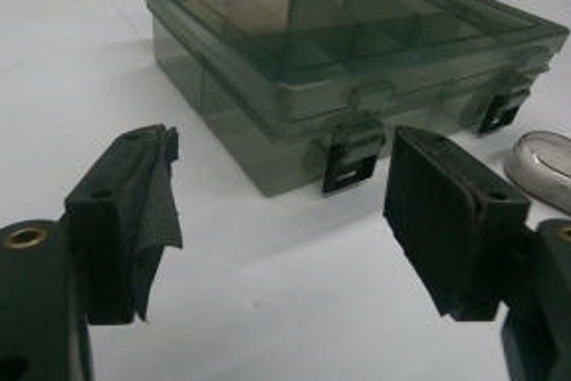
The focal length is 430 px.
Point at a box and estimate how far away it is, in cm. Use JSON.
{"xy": [308, 74], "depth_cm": 15.7}
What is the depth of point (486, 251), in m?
0.08
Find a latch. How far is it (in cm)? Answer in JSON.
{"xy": [357, 141], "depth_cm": 17.8}
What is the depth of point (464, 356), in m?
0.15
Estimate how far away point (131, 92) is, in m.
0.23
